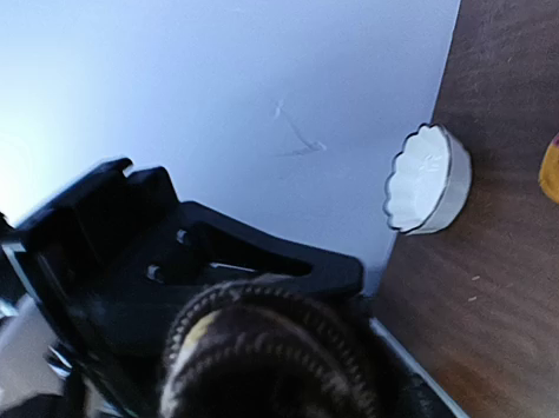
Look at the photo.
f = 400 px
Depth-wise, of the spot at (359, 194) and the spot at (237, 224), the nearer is the spot at (237, 224).
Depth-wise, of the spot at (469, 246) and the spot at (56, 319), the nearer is the spot at (56, 319).
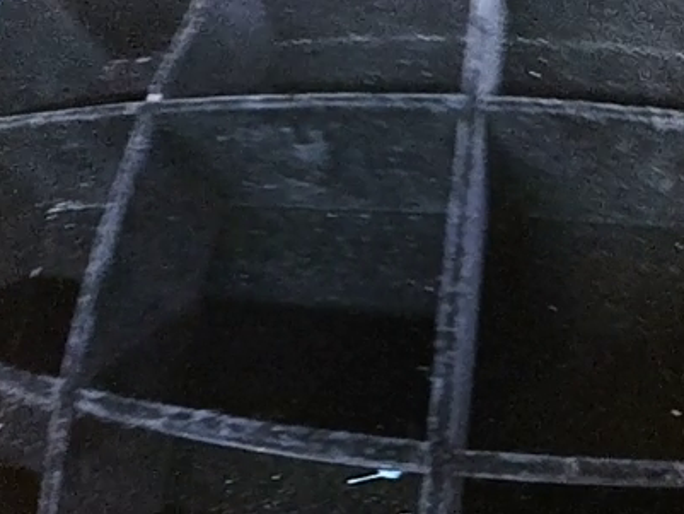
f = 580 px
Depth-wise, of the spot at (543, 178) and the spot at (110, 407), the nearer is the spot at (110, 407).
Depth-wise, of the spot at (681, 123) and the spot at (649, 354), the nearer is the spot at (681, 123).
